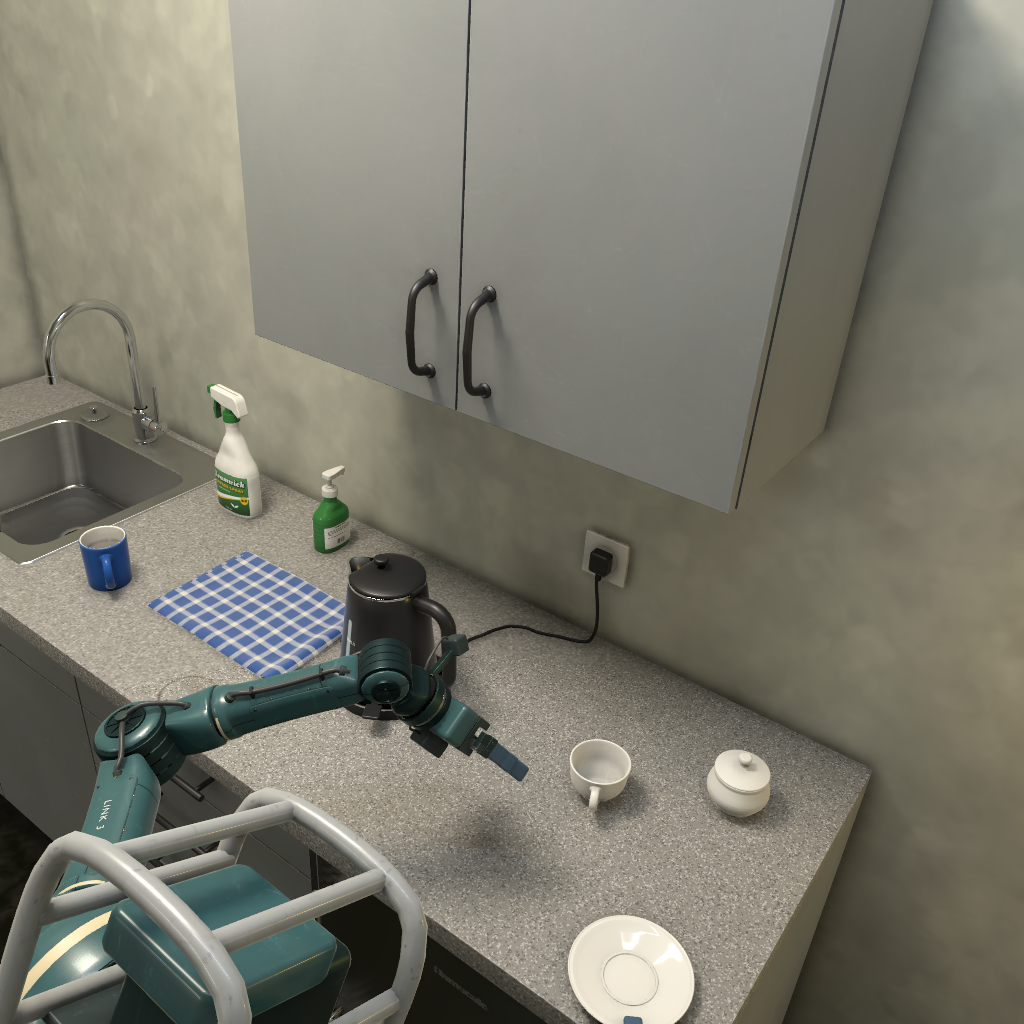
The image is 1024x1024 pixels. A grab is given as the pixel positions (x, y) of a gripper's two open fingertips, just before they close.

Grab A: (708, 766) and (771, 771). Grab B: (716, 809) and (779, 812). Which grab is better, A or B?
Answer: A

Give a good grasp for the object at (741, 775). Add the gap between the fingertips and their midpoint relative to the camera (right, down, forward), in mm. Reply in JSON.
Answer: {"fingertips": [[709, 764], [773, 784]], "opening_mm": 90, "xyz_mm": [324, 372, 1347]}

